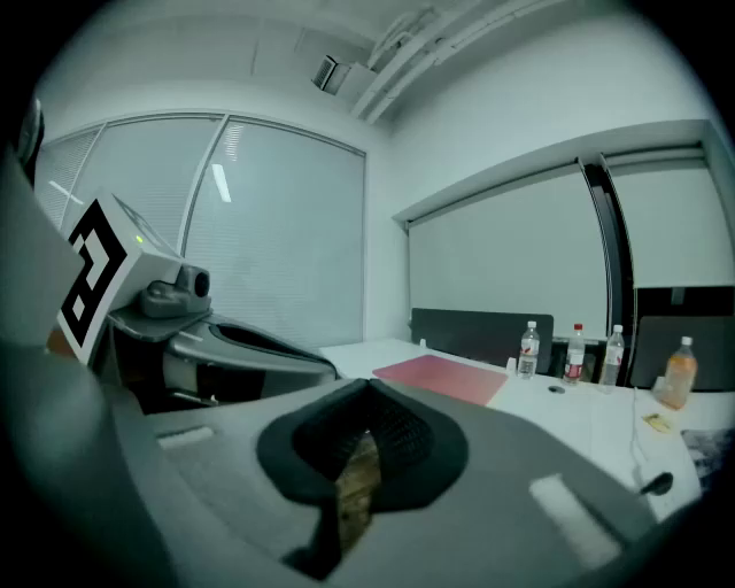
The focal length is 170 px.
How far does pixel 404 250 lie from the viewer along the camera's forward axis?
4.808 ft

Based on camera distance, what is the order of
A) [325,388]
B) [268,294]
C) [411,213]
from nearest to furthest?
1. [325,388]
2. [268,294]
3. [411,213]

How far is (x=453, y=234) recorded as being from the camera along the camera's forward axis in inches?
42.85

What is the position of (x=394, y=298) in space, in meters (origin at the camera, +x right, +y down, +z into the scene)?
(0.212, 0.040, 1.395)

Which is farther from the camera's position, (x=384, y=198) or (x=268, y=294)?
(x=384, y=198)

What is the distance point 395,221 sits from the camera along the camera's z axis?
56.35 inches

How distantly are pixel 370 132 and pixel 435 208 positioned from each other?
1076 millimetres

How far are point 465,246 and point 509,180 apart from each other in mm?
485

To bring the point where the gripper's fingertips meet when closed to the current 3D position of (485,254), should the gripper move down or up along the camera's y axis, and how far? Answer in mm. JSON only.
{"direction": "up", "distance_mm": 283}

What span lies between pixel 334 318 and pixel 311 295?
0.223 metres

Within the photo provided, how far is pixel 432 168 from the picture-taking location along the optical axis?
104.2 cm

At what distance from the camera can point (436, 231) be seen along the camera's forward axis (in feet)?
3.958

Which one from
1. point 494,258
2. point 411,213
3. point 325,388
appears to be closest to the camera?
point 325,388

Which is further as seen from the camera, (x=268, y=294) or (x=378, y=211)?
(x=378, y=211)

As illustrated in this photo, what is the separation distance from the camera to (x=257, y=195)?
91.8 cm

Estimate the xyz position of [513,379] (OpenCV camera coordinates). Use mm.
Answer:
(571, 339, 519)

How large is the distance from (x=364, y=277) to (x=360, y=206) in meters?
0.576

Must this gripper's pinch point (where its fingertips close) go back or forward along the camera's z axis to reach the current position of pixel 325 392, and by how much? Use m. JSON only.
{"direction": "back", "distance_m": 0.022}

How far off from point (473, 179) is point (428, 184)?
1.106 ft

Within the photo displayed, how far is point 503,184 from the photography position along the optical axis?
761mm

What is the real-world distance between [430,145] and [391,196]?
1.762 ft

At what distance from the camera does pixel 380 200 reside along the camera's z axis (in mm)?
1367

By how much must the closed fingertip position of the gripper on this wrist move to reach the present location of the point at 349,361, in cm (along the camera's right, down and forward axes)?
(-8.7, 28.9, 72.8)

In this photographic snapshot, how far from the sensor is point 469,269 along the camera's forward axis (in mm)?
993

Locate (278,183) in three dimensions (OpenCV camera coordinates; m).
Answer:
(-0.607, -0.745, 0.980)

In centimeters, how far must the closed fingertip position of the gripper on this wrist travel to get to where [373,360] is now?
80.5

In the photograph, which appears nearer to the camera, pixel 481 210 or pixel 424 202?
pixel 481 210
